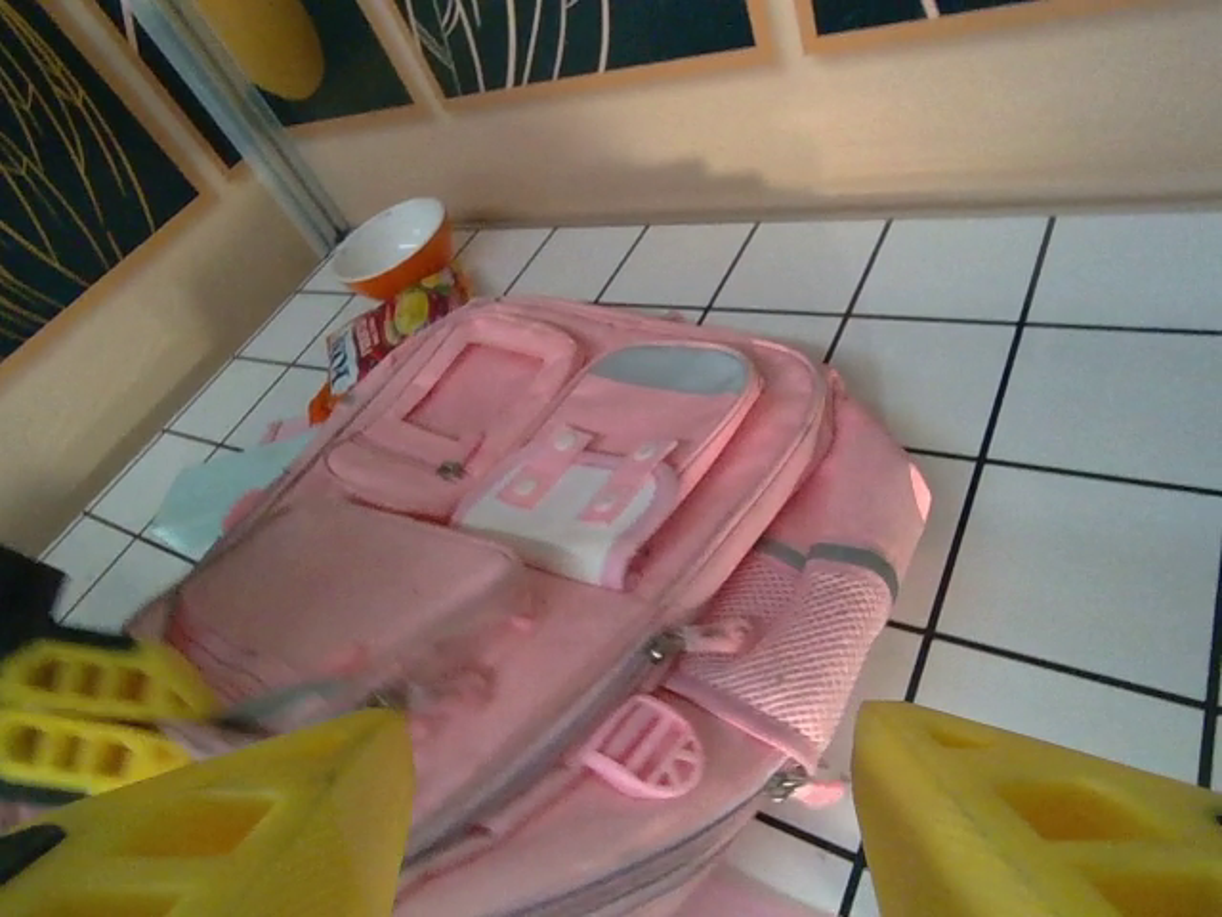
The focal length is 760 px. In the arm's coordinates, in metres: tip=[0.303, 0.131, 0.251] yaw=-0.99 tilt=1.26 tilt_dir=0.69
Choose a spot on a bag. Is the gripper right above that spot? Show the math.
Bag: pixel (510, 530)
Going straight down, the gripper lands: below the picture
Gap right in the picture ≈ -0.112 m
Gap up in the picture ≈ 0.196 m
Picture right, in the arm's axes = (cos(yaw), sin(yaw)) = (cos(-0.99), sin(-0.99)) = (0.549, -0.836)
Picture up, in the arm's axes = (-sin(yaw), cos(yaw)) = (0.836, 0.549)
Move = gap right * picture right + gap up * picture up = -0.112 * (0.549, -0.836) + 0.196 * (0.836, 0.549) = (0.102, 0.201) m
Target = tip + move = (0.303, 0.131) + (0.102, 0.201) = (0.405, 0.332) m
Distance to move = sqrt(0.102^2 + 0.201^2) = 0.225 m
Lined up (within 0.02 m)? 0.225 >= 0.02, so no
